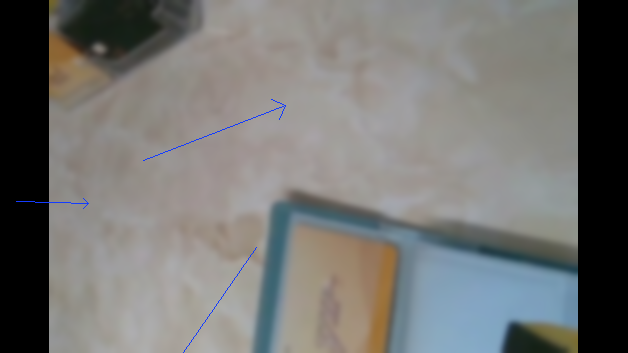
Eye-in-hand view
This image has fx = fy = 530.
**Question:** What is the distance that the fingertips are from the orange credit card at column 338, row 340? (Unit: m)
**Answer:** Roughly 0.145 m.

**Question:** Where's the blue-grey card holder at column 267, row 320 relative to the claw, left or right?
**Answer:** Right, judging by the image.

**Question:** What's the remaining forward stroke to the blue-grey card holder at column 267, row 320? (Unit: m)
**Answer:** Estimated 0.126 m.

